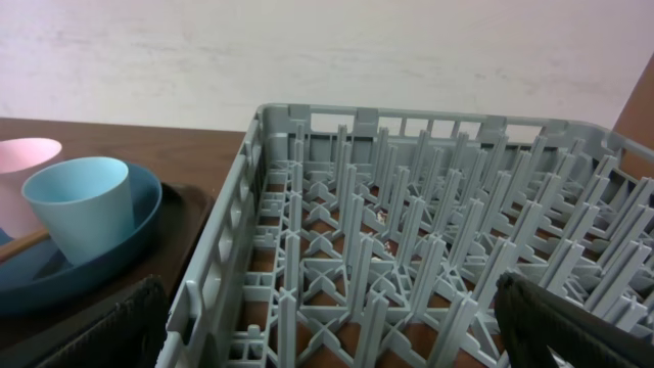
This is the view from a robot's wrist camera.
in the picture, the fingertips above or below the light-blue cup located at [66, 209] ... Below
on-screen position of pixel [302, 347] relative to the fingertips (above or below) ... Below
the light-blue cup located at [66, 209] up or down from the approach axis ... Down
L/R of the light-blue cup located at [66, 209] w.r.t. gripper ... Left
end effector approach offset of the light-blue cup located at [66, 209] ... 15 cm
